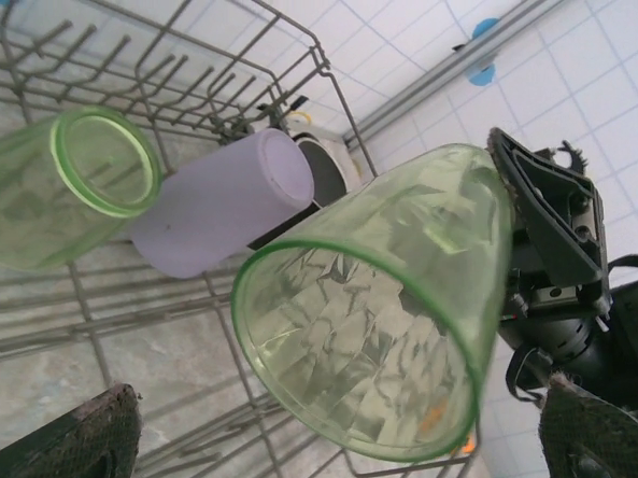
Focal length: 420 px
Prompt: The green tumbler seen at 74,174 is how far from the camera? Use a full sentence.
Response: The green tumbler seen at 74,174 lies at roughly 211 mm from the camera.

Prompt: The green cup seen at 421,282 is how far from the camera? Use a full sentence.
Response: The green cup seen at 421,282 lies at roughly 103 mm from the camera.

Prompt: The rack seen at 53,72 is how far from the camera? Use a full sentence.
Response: The rack seen at 53,72 lies at roughly 374 mm from the camera.

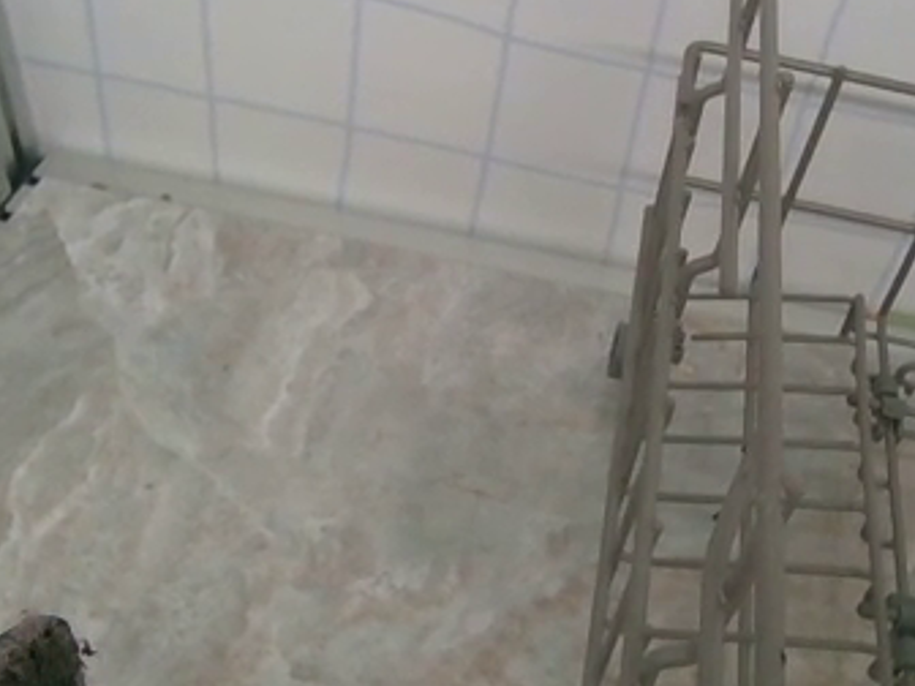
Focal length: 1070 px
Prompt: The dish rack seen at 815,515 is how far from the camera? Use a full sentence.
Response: The dish rack seen at 815,515 lies at roughly 465 mm from the camera.

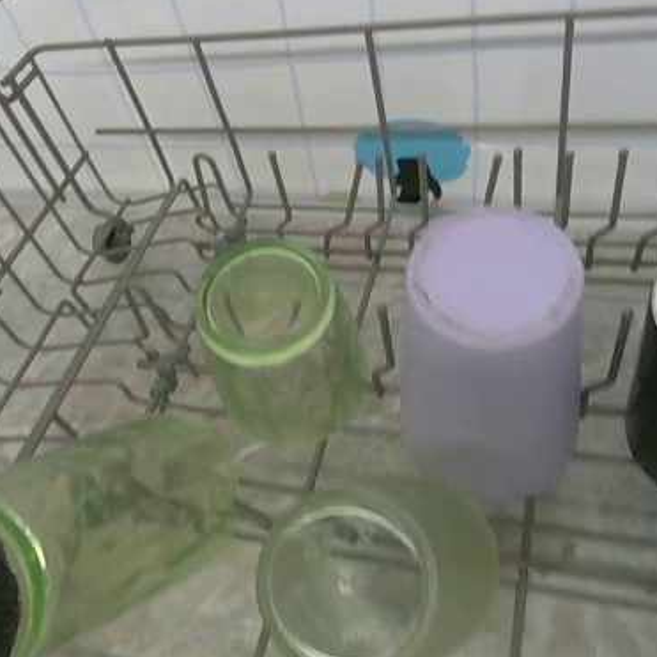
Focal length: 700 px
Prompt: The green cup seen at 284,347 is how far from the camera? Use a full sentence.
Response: The green cup seen at 284,347 lies at roughly 297 mm from the camera.

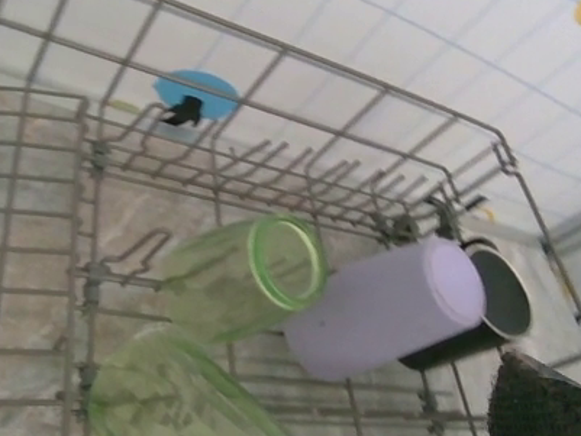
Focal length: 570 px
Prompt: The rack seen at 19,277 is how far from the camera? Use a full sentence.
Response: The rack seen at 19,277 lies at roughly 410 mm from the camera.

